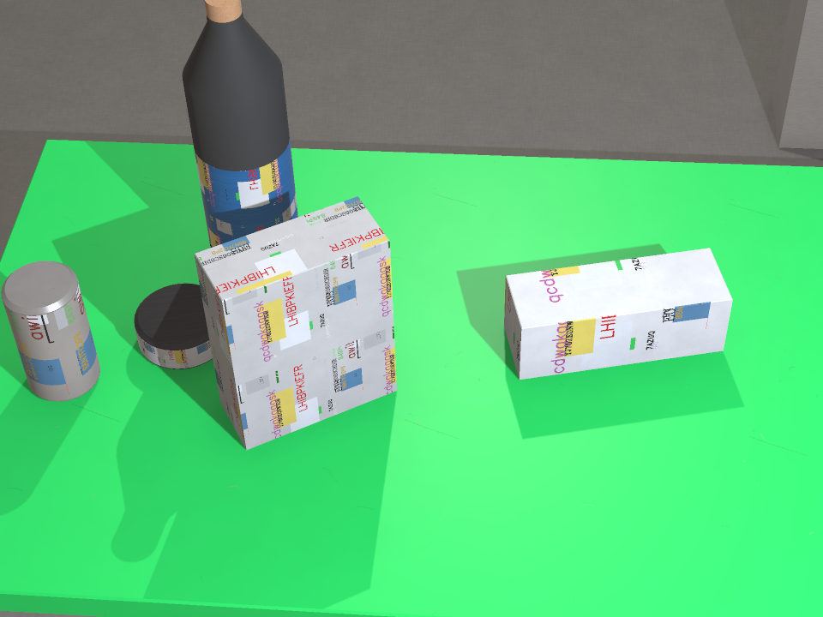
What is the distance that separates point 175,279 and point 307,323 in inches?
10.57

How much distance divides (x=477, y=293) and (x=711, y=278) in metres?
0.227

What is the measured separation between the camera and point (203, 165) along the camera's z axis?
1368 millimetres

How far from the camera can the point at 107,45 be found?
2779 millimetres

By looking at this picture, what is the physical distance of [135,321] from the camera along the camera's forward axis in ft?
4.588

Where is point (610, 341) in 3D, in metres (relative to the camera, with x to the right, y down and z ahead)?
(0.180, 0.030, 1.362)

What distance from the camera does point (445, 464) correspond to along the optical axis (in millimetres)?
1316

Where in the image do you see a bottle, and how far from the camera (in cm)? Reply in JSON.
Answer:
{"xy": [238, 127], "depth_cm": 131.8}

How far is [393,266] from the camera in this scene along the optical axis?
1.486 m

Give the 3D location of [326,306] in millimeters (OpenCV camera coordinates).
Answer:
(-71, -2, 1255)

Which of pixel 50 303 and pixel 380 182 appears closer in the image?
pixel 50 303

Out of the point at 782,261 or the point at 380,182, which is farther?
the point at 380,182

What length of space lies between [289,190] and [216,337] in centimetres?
19.7

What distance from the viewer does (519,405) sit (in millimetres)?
1359

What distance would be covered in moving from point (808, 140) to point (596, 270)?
1.264 meters

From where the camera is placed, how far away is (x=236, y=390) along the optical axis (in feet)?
4.181

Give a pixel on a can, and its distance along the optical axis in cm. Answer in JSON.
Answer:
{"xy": [173, 327], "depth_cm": 138.8}

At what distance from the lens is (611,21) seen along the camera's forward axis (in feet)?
9.164

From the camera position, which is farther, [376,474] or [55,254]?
[55,254]
